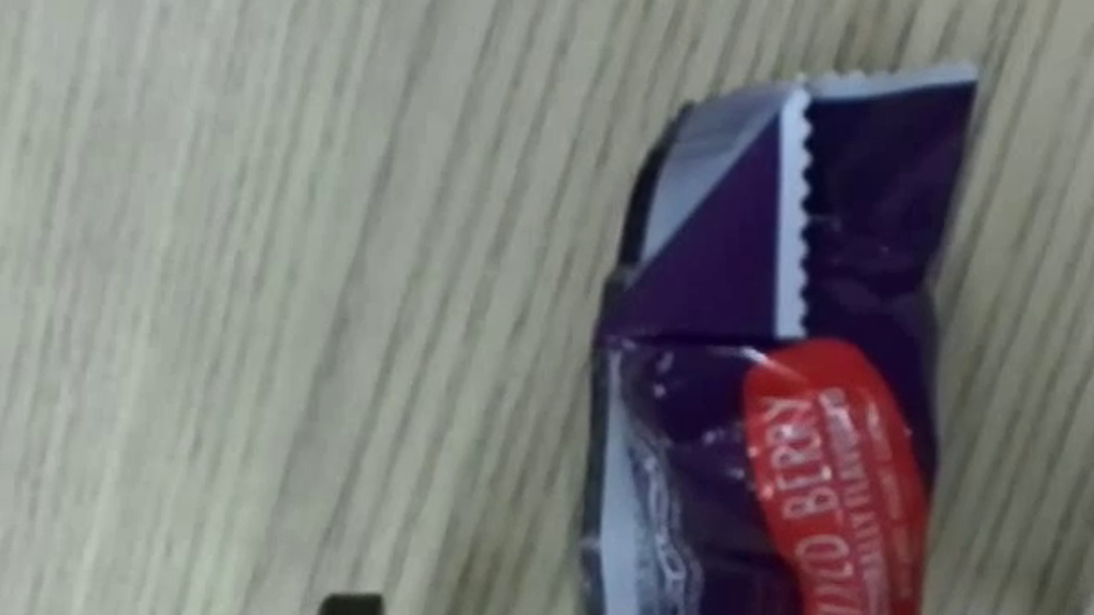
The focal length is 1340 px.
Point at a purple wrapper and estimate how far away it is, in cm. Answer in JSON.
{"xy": [763, 438], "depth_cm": 13.4}
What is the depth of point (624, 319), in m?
0.139
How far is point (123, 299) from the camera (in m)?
0.178
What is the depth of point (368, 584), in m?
0.183
